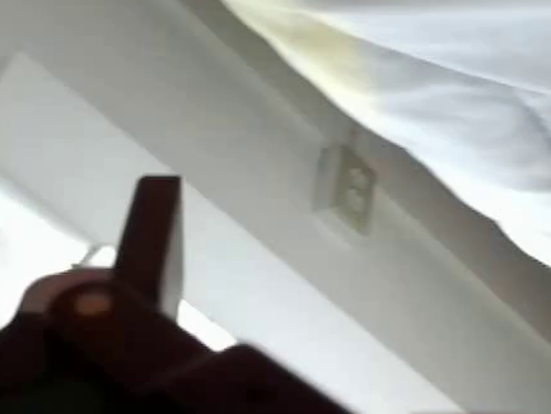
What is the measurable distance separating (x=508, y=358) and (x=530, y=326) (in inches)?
3.18

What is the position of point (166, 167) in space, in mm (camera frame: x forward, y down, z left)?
(927, -40, 109)

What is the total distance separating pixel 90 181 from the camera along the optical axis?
0.815 meters

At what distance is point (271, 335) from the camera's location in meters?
0.944

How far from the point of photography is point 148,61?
950 millimetres

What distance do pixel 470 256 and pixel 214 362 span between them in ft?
4.013

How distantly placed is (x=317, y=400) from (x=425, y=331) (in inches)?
43.38

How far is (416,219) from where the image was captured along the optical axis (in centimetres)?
122.3

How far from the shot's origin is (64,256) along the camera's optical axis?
0.752m

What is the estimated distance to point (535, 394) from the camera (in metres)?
1.303

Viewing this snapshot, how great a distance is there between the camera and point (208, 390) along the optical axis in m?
0.093

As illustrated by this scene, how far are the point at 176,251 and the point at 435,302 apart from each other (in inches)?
42.91

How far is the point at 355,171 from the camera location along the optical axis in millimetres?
1152

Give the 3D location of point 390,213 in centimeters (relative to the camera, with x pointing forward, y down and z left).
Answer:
(118.3, 0.6, -14.3)

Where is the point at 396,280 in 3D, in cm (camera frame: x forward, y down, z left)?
(115.8, 8.8, -14.7)

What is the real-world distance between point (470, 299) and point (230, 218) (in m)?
0.443

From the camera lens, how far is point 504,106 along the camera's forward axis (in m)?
0.526
